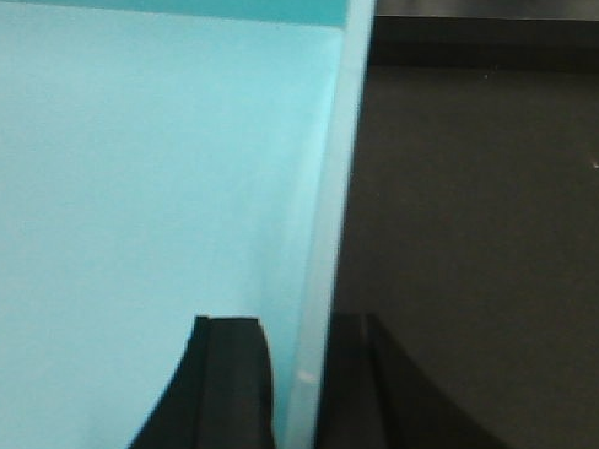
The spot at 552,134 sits 72 cm from the camera.
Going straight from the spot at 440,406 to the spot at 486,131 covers 69 cm.
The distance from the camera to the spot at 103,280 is 19 cm.
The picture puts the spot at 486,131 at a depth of 73 cm.
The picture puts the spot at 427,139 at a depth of 73 cm.
